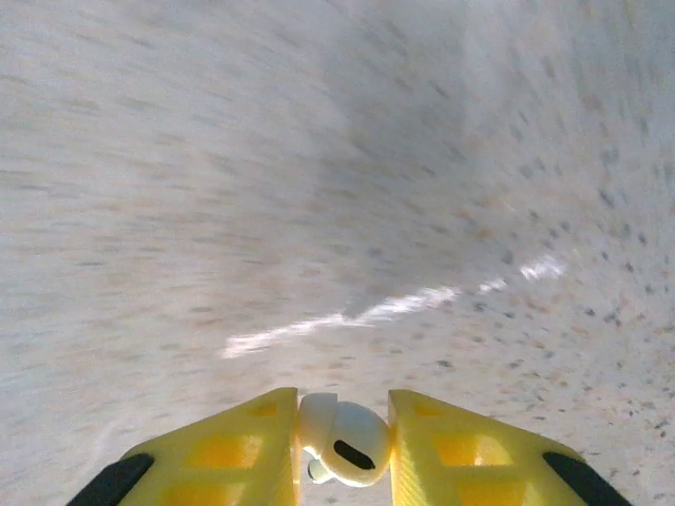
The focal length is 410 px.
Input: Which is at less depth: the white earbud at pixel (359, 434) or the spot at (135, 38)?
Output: The white earbud at pixel (359, 434) is in front.
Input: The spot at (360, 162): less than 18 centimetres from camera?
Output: yes
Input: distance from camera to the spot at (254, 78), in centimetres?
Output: Around 10.2 centimetres.
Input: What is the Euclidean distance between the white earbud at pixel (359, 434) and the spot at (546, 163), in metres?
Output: Approximately 0.077 metres.
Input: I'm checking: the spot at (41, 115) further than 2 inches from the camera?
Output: yes
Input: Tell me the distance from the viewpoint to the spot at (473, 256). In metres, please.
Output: The spot at (473, 256) sits about 0.114 metres away.
